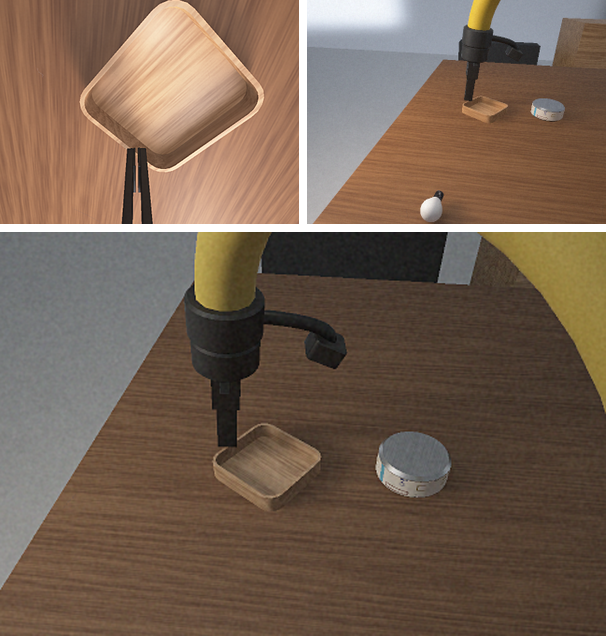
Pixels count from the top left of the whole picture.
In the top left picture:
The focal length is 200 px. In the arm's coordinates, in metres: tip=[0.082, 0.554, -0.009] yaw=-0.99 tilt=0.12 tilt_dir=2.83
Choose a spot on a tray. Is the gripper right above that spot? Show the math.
Tray: pixel (171, 88)
Spot straight below the gripper: (137, 154)
Offset right in the image: about 0.026 m
Offset up in the image: about 0.051 m
Image right, in the arm's axes = (cos(yaw), sin(yaw)) = (cos(-0.99), sin(-0.99)) = (0.549, -0.836)
Image up, in the arm's axes = (-sin(yaw), cos(yaw)) = (0.836, 0.549)
Move = offset right * image right + offset up * image up = 0.026 * (0.549, -0.836) + 0.051 * (0.836, 0.549) = (0.057, 0.006) m
Target = tip + move = (0.082, 0.554) + (0.057, 0.006) = (0.139, 0.560) m
Distance to move = sqrt(0.057^2 + 0.006^2) = 0.057 m
Lined up (within 0.02 m)? 0.057 >= 0.02, so no
